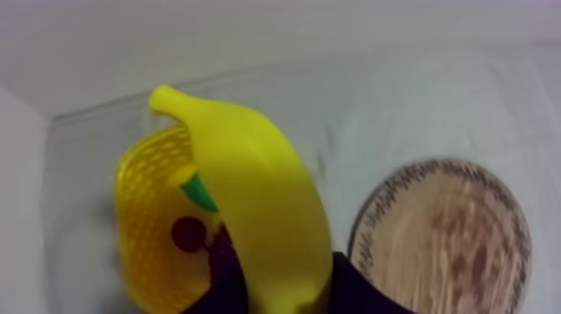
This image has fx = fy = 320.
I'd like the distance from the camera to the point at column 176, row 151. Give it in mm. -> 428
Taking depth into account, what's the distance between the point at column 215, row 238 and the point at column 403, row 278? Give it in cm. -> 27.6
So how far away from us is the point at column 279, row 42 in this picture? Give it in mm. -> 484
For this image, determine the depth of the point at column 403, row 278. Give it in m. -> 0.427
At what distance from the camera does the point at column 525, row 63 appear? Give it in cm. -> 53.0
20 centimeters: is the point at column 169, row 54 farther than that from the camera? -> Yes.
